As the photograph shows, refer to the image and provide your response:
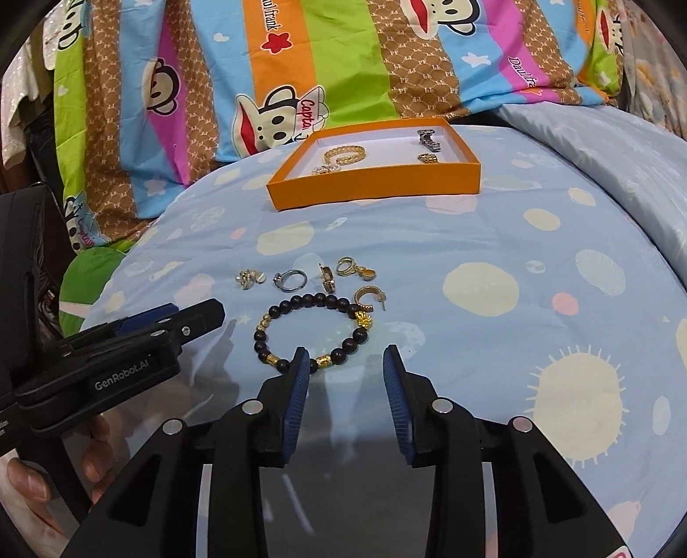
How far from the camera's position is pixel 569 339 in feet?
0.361

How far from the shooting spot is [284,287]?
0.188 m

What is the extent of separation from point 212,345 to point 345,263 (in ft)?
0.361

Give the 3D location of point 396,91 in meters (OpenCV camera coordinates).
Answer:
(0.103, -0.367, 0.433)

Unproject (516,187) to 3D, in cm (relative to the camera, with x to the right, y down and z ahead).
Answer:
(17.3, -9.4, 22.2)

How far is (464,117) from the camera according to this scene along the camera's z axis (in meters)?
0.424

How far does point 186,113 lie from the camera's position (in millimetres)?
519

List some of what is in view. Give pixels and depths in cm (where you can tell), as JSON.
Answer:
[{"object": "orange tray", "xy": [375, 185], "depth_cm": 24.0}, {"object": "black bead bracelet", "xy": [316, 332]}]

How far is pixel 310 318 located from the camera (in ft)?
0.546

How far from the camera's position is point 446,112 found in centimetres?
43.5

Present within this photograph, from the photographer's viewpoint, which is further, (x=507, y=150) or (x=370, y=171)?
(x=507, y=150)

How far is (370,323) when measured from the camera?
149mm

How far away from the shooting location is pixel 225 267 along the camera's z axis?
22.8cm

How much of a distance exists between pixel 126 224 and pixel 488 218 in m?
0.724

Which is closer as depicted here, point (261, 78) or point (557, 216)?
point (557, 216)

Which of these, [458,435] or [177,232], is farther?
[177,232]

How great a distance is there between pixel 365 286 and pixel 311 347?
5.2 cm

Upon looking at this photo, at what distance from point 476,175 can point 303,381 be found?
0.724ft
